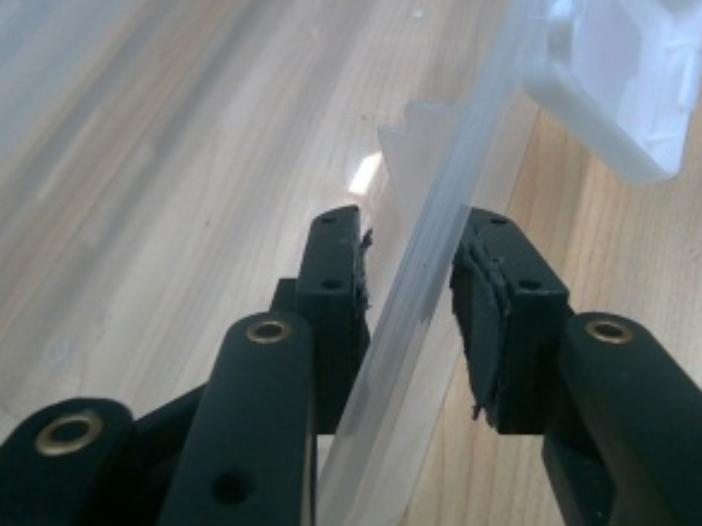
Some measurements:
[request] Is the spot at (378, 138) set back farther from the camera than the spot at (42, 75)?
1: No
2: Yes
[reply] 1
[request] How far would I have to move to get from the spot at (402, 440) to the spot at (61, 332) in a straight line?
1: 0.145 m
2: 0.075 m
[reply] 1
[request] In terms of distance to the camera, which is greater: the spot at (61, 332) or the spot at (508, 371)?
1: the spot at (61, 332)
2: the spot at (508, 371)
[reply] 1
